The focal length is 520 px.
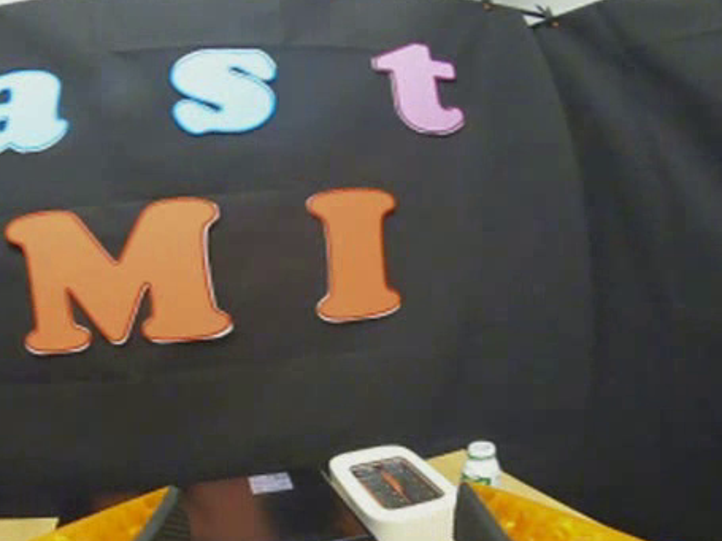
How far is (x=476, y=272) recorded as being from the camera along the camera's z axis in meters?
0.998

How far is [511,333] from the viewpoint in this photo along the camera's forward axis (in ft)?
3.375

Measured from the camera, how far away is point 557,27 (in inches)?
43.08

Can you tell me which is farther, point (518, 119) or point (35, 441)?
point (518, 119)

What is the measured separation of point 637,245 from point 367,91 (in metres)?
0.669

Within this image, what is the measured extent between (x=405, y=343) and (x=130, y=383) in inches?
19.51

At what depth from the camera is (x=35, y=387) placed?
2.379 ft

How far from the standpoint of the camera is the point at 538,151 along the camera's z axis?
1.058m

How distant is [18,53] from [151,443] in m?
0.845

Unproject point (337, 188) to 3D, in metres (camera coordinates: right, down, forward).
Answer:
(-0.040, -0.167, 0.903)

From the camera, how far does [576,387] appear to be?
3.597ft

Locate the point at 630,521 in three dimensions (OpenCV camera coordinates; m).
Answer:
(0.680, 0.673, 1.003)

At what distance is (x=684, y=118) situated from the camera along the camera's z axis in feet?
2.898

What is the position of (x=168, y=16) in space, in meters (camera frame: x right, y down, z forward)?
(-0.334, -0.544, 0.799)

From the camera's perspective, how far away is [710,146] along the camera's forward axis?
0.849 m

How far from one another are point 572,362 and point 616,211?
1.304ft

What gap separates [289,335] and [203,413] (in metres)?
0.214

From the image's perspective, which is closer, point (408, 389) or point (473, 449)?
point (473, 449)

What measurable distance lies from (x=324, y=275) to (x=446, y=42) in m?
0.621

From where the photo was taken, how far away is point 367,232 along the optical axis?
0.921m
